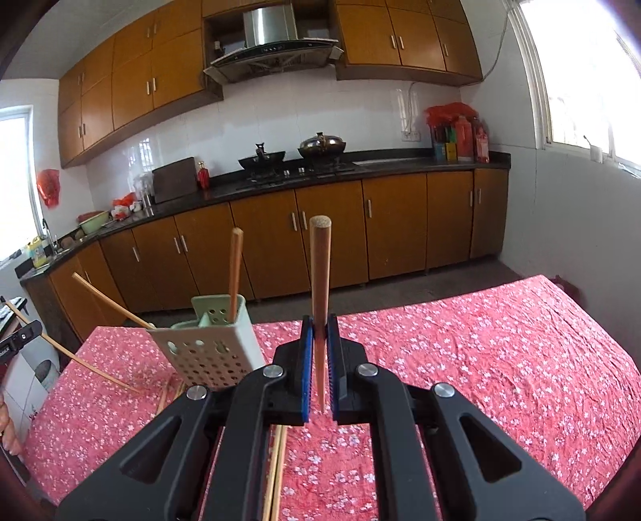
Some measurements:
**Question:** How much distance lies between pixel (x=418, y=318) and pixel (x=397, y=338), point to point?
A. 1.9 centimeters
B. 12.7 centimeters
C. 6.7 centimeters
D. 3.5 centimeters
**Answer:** C.

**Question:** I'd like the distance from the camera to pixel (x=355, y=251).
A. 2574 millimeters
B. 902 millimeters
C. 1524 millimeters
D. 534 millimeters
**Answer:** C.

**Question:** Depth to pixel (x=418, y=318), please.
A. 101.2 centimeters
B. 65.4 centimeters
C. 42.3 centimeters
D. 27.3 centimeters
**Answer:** C.

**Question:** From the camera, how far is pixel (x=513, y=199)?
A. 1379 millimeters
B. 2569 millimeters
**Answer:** A.

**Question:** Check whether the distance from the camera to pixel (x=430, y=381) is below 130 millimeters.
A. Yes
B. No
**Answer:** B.

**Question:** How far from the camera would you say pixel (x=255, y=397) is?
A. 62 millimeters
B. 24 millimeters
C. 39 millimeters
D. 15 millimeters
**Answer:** A.

